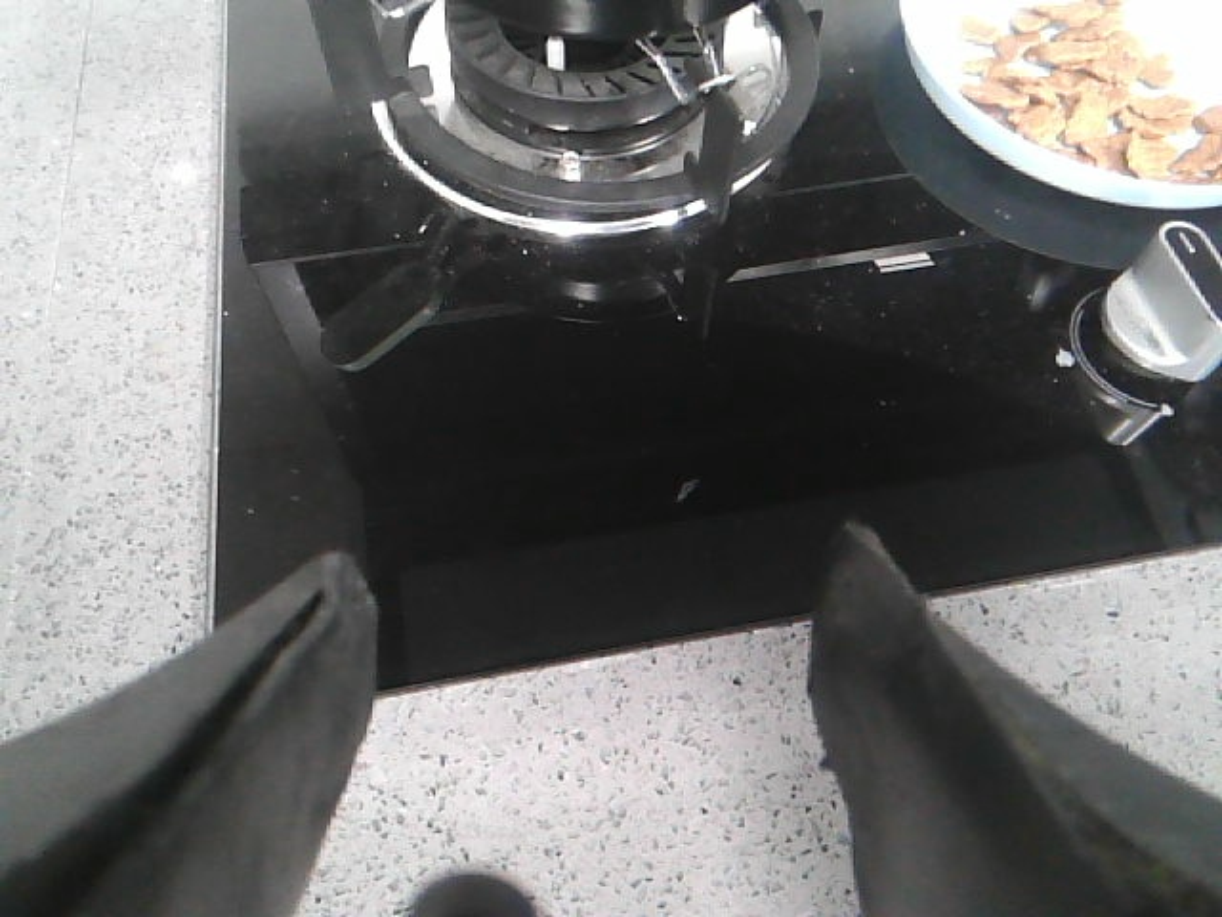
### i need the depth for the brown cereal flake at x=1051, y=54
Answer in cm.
About 39.3 centimeters

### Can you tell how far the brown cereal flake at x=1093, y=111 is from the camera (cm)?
About 37.6 centimeters

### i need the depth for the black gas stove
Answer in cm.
About 33.0 centimeters

